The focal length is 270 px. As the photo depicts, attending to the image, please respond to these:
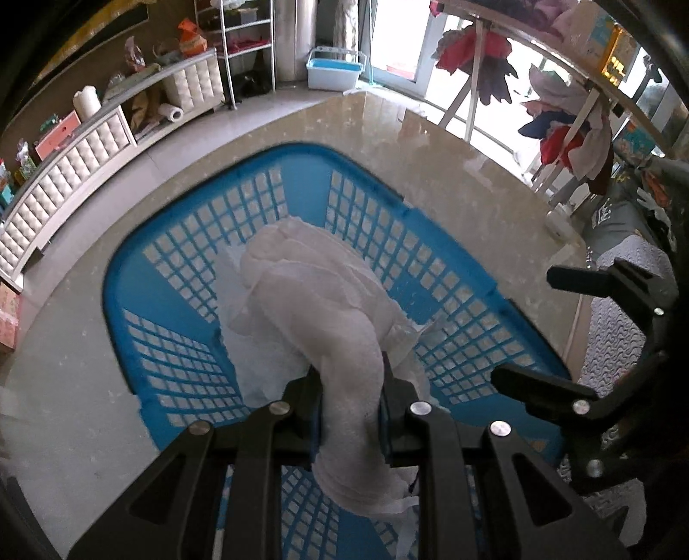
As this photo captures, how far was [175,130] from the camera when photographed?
3.547 feet

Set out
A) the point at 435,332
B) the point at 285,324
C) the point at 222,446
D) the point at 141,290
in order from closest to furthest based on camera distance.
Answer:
the point at 222,446 < the point at 285,324 < the point at 141,290 < the point at 435,332

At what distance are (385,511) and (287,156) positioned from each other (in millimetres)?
214

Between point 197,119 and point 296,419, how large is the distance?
1726 millimetres

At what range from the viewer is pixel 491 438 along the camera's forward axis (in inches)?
2.34

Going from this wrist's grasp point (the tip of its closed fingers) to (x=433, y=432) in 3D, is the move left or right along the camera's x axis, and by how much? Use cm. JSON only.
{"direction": "right", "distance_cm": 2.5}

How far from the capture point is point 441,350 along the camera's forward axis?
18.6 centimetres

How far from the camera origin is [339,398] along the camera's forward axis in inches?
3.41

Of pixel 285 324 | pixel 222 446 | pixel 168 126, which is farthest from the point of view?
pixel 168 126

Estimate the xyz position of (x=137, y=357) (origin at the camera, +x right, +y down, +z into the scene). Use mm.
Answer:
(-107, 35, 100)

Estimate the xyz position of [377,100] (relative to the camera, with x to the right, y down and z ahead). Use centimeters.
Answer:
(6.5, -41.4, 47.1)

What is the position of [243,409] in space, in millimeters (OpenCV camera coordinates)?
(-84, 98, 186)

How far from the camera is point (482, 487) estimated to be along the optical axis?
0.052 meters

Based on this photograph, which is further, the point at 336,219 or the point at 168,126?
the point at 168,126

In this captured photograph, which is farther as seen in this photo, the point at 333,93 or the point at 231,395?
the point at 333,93

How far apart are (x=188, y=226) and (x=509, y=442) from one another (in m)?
0.197

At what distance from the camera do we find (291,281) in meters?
0.109

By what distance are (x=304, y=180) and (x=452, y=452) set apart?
185 millimetres

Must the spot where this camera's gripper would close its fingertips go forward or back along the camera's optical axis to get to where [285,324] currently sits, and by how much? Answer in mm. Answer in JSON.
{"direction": "back", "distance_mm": 24}

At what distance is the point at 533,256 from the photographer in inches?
12.23

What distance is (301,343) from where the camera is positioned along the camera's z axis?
10.3 centimetres

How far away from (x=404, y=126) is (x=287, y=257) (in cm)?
44.1

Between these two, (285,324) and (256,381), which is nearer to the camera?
(285,324)

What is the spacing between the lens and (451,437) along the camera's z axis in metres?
0.062

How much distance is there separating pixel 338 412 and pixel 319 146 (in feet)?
0.538

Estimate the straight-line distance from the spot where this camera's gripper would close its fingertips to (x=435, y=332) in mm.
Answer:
81

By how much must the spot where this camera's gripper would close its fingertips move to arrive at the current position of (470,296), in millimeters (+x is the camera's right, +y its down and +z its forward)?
(69, -30, 6)
